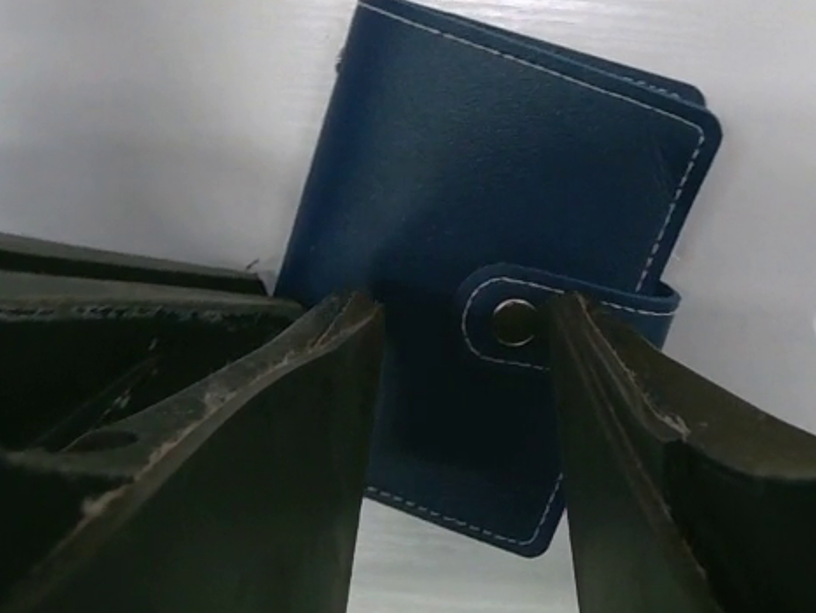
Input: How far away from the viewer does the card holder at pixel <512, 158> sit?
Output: 15.3cm
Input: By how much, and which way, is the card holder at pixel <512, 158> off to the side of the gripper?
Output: 0.9cm to the right
